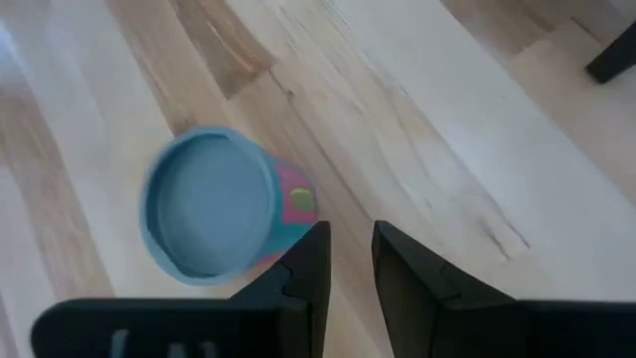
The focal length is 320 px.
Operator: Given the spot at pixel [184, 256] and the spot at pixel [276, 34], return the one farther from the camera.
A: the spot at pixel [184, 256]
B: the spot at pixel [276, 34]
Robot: B: the spot at pixel [276, 34]
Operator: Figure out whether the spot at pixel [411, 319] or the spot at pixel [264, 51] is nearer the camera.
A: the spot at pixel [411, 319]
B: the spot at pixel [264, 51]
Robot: A: the spot at pixel [411, 319]
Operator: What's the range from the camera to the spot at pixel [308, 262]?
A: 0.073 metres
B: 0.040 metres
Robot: A: 0.073 metres
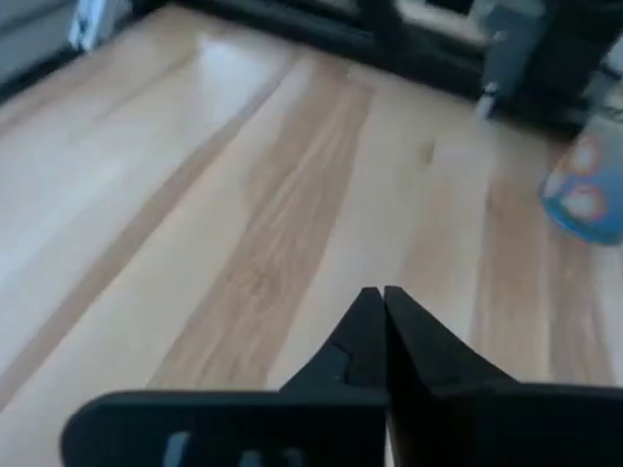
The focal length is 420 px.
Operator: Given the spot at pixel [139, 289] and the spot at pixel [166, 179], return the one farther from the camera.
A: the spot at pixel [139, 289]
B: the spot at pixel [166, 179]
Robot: B: the spot at pixel [166, 179]
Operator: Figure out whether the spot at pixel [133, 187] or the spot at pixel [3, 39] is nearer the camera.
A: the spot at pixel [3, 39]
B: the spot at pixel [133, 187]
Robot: B: the spot at pixel [133, 187]
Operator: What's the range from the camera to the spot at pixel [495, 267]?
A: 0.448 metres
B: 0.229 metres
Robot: B: 0.229 metres
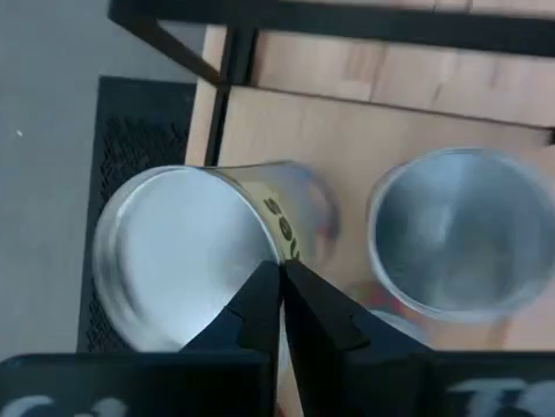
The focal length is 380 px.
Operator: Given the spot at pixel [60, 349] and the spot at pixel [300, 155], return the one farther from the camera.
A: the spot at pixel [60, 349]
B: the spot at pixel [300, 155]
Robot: A: the spot at pixel [60, 349]
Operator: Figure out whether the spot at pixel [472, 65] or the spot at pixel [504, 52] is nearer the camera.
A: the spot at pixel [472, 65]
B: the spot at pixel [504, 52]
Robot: B: the spot at pixel [504, 52]
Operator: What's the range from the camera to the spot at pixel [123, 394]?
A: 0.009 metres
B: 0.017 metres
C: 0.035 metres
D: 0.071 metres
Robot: C: 0.035 metres
